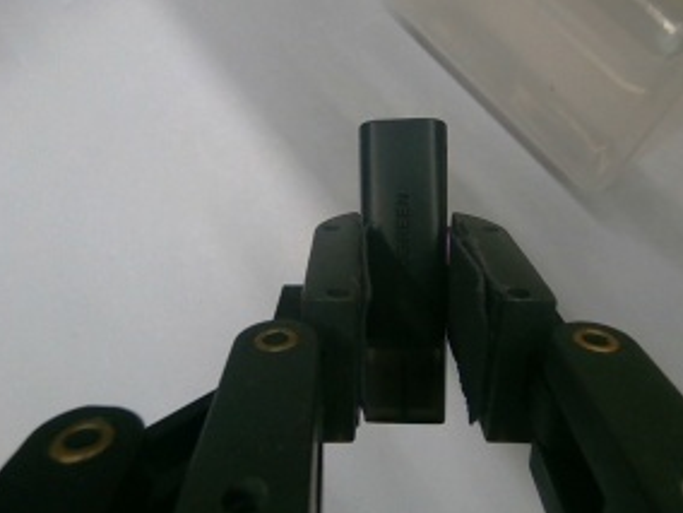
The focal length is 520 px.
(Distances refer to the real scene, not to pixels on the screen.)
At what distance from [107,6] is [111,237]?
114 millimetres

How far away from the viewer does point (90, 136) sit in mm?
216

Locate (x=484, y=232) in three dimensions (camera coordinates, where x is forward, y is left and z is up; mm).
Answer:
(91, -25, 4)

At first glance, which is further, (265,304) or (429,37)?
(429,37)

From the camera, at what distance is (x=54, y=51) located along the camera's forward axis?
23.3cm

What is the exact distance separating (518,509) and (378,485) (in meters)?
0.042

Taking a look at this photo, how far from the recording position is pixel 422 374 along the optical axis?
0.093 metres

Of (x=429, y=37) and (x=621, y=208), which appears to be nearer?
(x=621, y=208)

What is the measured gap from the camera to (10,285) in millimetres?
199

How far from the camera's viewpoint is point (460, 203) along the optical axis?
18.8 cm

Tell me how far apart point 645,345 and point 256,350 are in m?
0.146

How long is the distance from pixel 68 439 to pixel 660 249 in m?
0.181

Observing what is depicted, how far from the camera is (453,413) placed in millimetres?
166

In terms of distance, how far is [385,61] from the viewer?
211 mm

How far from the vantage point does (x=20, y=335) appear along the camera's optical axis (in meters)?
0.193

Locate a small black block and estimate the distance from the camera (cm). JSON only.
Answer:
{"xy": [405, 215], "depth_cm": 9.0}

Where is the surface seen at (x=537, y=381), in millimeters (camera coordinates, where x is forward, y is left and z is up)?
(74, -28, -18)
